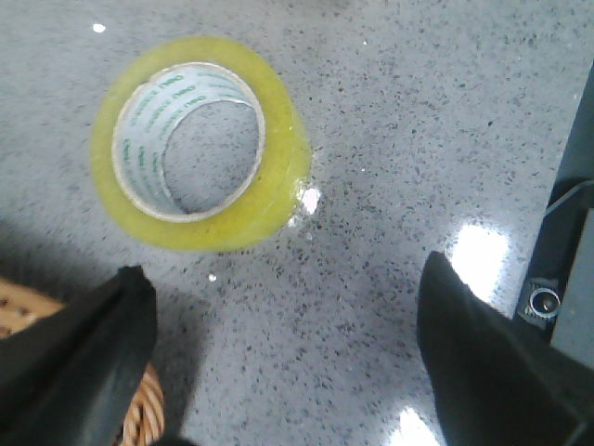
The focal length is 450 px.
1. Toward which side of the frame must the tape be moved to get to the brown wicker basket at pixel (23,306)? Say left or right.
left
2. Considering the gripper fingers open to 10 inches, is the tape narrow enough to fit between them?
Yep
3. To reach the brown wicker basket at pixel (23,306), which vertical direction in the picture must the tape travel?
down
